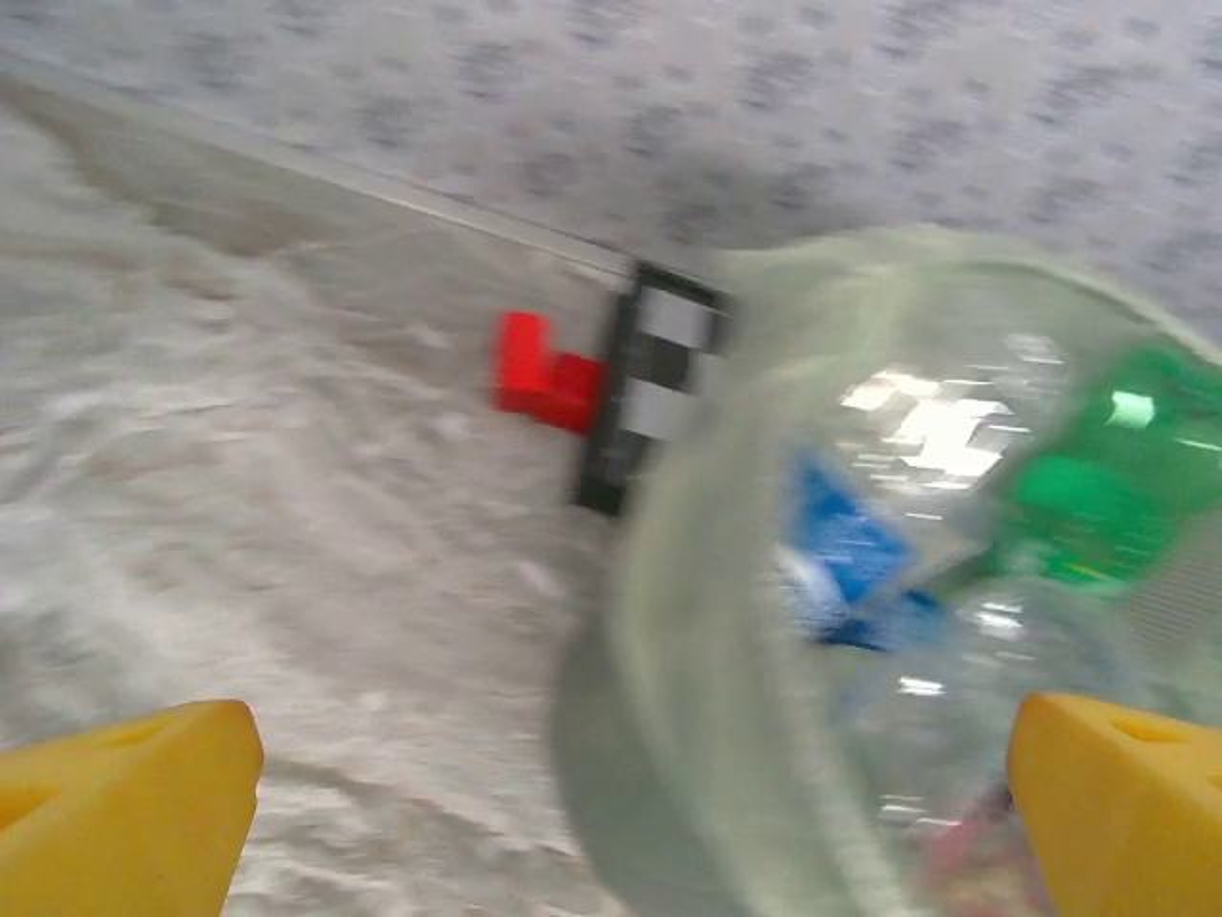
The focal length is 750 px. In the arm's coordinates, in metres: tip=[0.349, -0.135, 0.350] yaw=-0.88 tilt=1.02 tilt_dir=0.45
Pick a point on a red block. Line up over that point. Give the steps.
Red block: pixel (545, 373)
Spot straight below the gripper: (386, 850)
Offset right in the image ≈ 0.054 m
Offset up in the image ≈ 0.273 m
Image right, in the arm's axes = (cos(yaw), sin(yaw)) = (cos(-0.88), sin(-0.88)) = (0.637, -0.771)
Image up, in the arm's axes = (-sin(yaw), cos(yaw)) = (0.771, 0.637)
Move = offset right · image right + offset up · image up = 0.054 · (0.637, -0.771) + 0.273 · (0.771, 0.637) = (0.245, 0.132) m
Target = tip + move = (0.349, -0.135) + (0.245, 0.132) = (0.594, -0.003) m
Length of the move = √(0.245² + 0.132²) = 0.278 m
Already lined up (within 0.02 m)? 0.278 ≥ 0.02, so no
